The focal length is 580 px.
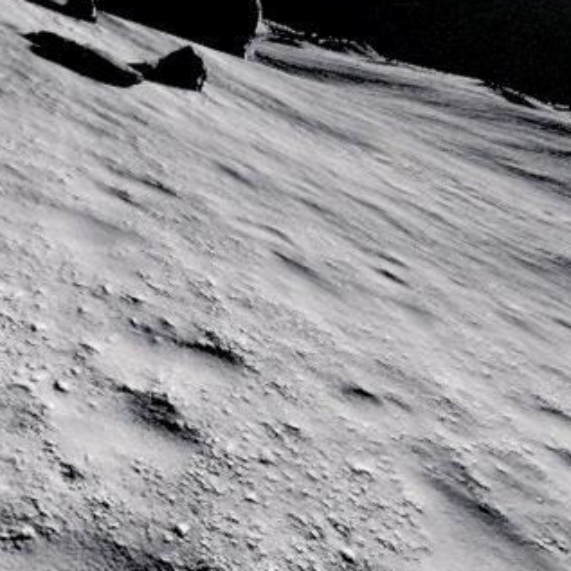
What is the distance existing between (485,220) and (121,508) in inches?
731

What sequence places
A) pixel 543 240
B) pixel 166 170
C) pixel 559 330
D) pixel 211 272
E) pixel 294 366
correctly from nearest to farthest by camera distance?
pixel 294 366 → pixel 211 272 → pixel 166 170 → pixel 559 330 → pixel 543 240

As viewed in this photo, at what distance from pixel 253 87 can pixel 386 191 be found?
15.4 m

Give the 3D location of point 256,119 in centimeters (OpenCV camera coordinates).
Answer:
(-95, -580, 1996)

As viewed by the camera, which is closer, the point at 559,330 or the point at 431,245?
the point at 559,330

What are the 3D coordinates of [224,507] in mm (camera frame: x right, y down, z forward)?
(-329, 1225, 3277)

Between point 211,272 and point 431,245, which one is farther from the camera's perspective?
point 431,245

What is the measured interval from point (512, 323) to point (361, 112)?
3213cm

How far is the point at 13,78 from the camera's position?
10.2 m

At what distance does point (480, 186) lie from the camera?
2743 cm

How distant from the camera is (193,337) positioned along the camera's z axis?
15.8 feet

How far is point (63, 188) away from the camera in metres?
6.61

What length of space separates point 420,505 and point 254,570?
1513 mm

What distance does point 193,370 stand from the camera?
14.4 ft

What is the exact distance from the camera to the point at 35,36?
15.0 meters

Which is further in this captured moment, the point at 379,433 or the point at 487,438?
the point at 487,438

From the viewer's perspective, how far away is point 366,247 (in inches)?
394

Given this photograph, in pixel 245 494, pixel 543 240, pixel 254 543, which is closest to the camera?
pixel 254 543

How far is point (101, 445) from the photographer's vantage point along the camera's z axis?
3.33 meters

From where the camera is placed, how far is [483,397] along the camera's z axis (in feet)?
20.1

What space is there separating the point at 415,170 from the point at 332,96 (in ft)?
63.7

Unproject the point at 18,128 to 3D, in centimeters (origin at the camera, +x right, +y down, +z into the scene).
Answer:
(-353, -211, 786)

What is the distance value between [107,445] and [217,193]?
6.38 metres
